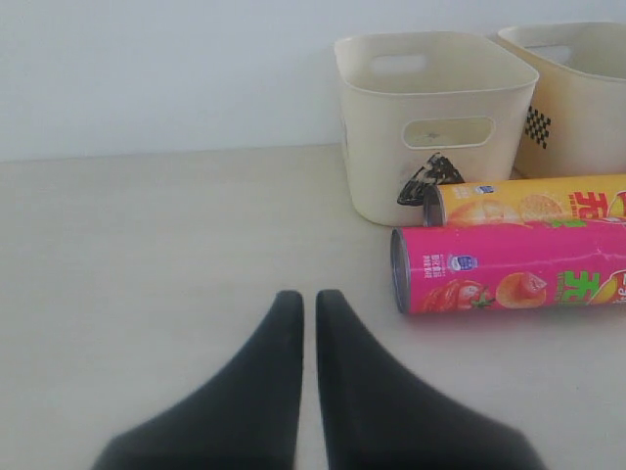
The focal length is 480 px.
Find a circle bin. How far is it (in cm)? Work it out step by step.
Pixel: (435, 102)
Edges: (344, 134), (524, 119)
Size in pixels = √((524 - 344)² + (134 - 119)²) = 181 px
Physical size ≈ 16.1 cm
Distance from the camera = focal length · physical size / size in pixels = 480 · 16.1 / 181 = 42.7 cm
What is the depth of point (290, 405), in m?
0.07
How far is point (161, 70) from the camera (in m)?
0.62
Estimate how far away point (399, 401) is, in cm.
6.6
